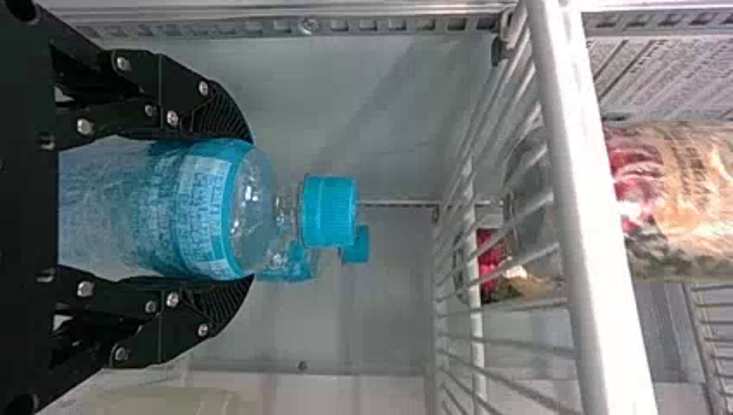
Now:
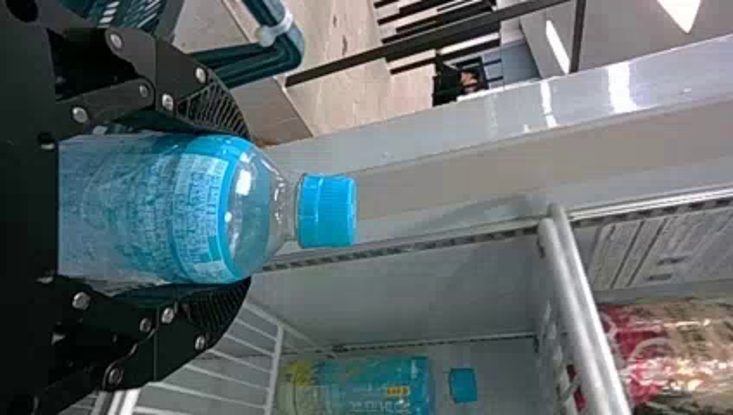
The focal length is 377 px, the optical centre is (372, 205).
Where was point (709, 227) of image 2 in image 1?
[684, 68]
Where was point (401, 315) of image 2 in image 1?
[290, 161]
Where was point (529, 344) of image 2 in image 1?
[429, 215]
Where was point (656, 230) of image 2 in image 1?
[627, 64]
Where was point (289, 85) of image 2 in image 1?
out of view
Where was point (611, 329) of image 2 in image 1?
hidden
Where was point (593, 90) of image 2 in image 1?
out of view
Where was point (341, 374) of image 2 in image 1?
hidden
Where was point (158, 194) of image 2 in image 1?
moved
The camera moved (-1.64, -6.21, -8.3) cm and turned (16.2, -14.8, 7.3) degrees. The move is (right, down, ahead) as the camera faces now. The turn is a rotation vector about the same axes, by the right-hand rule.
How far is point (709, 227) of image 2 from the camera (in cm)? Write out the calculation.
Match in image 1: (684, 68)
Lens distortion: small
Without the rotation = (684, 68) rotated by (-16.2, 14.8, -7.3) degrees = (835, 106)
Disparity in x = 835 - 709 = 126 px
Pixels from centre = 835 - 372 = 463 px
Depth = (focal length * move right - pixels from centre * move ahead) / disparity = (377 * (-1.64) - 463 * (-8.3)) / 126 = (-618.28 - (-3842.9)) / 126 = 3224.62 / 126 = 25.6 cm
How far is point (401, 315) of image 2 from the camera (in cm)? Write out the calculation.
Match in image 1: (290, 161)
Lens distortion: small
Without the rotation = (290, 161) rotated by (-16.2, 14.8, -7.3) degrees = (391, 273)
Disparity in y = 273 - 315 = -42 px
Pixels from centre = 273 - 205 = 68 px
Depth = (focal length * move down - pixels from centre * move ahead) / disparity = (377 * (-6.21) - 68 * (-8.3)) / (-42) = (-2341.17 - (-564.4)) / (-42) = -1776.77 / (-42) = 42.3 cm
